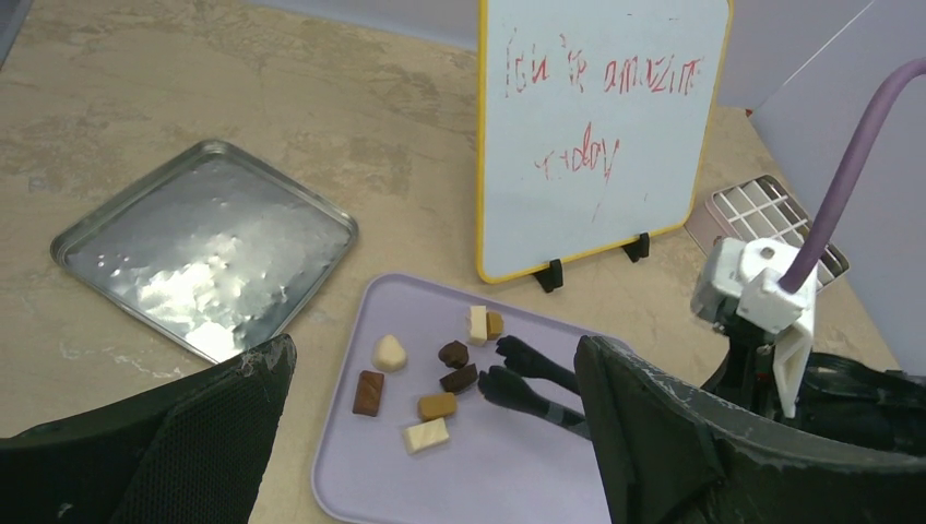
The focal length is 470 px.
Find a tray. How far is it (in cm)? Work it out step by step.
Pixel: (210, 248)
Edges: (128, 188), (301, 307)
Size in the image = sqrt((301 - 128)^2 + (307 - 188)^2) = 210 px
True size ≈ 19.1 cm
Distance from the camera = focal length * true size / size in the image = 470 * 19.1 / 210 = 42.7 cm
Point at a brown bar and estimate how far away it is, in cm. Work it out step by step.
Pixel: (371, 381)
Edges: (364, 414), (372, 372)
Size in the image = sqrt((372 - 364)^2 + (414 - 372)^2) = 43 px
True size ≈ 3.4 cm
Distance from the camera = focal length * true size / size in the image = 470 * 3.4 / 43 = 37.2 cm
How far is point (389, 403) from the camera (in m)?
0.405
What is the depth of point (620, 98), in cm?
48.4
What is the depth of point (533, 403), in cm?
33.8
